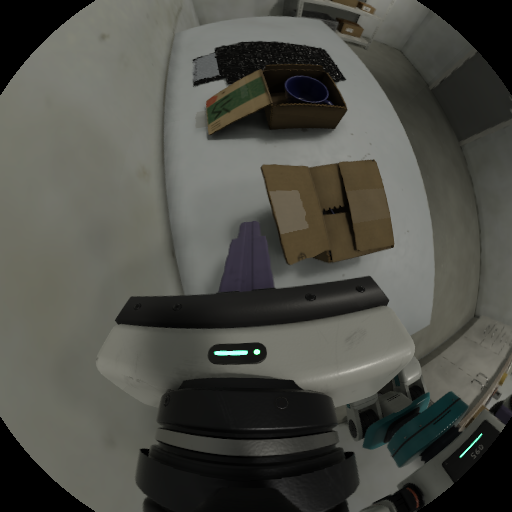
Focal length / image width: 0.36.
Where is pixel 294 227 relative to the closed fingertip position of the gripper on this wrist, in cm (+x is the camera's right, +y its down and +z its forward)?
(4.8, -0.3, -1.5)

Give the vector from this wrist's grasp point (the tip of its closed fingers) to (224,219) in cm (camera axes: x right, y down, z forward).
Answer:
(-4.9, -3.6, 10.7)

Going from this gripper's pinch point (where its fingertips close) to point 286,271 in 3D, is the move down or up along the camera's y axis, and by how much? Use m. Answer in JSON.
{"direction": "down", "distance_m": 0.055}

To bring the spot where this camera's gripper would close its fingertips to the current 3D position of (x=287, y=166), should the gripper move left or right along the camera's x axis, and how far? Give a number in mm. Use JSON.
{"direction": "right", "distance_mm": 43}

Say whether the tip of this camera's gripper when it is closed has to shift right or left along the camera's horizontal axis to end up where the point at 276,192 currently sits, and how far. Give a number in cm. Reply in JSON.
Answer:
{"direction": "right", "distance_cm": 2.8}

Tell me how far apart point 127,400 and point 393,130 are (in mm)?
688

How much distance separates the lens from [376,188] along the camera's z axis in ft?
0.713

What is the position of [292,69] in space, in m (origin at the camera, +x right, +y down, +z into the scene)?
(0.070, -0.358, 0.212)

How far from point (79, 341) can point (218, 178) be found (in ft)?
1.038

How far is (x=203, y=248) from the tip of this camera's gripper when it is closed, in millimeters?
143

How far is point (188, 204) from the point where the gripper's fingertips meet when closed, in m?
0.173

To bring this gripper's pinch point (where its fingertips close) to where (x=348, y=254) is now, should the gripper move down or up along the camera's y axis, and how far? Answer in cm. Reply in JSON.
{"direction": "down", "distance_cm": 2.6}

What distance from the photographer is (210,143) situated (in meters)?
0.302

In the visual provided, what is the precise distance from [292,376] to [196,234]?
306 millimetres

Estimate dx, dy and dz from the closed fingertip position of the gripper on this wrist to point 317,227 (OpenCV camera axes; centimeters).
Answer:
(8.1, -0.7, 0.6)

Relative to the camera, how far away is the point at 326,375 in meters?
0.042

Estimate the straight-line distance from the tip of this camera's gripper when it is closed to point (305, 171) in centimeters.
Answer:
10.7

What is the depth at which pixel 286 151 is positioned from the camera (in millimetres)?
300

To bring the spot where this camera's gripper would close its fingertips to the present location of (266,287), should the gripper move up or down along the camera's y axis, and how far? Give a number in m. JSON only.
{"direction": "down", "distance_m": 0.045}

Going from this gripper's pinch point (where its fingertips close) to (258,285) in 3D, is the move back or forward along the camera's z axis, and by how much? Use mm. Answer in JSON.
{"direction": "back", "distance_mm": 107}
